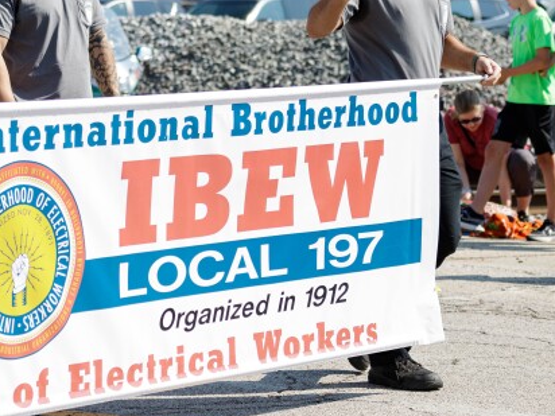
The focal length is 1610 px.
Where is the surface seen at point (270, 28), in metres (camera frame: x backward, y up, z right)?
(-21.45, 2.38, -0.10)

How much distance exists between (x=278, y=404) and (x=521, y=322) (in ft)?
7.43

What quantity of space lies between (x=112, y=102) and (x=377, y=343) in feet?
5.55

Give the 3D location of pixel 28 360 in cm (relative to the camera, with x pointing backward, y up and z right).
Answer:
(-521, -49, -81)

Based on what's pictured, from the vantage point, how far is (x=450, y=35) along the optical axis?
7022 mm

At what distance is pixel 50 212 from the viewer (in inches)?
206

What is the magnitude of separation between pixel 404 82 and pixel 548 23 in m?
5.63

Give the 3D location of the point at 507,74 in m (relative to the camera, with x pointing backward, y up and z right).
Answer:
(-10.42, 0.85, 1.46)

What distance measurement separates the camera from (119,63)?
14.3 meters

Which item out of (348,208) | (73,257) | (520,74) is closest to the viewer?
(73,257)

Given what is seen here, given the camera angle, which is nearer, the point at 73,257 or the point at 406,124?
the point at 73,257

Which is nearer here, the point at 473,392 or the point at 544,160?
the point at 473,392

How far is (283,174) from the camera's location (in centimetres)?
600

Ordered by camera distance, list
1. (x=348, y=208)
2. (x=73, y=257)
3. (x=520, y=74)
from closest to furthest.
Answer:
1. (x=73, y=257)
2. (x=348, y=208)
3. (x=520, y=74)

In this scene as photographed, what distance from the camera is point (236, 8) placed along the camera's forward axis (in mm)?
27191

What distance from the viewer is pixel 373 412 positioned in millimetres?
6263

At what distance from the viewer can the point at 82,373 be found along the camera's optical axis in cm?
540

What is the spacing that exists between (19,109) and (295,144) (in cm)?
131

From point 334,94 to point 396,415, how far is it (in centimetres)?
124

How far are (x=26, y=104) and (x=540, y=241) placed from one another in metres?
7.38

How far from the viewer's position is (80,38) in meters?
6.80

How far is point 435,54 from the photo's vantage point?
673 cm
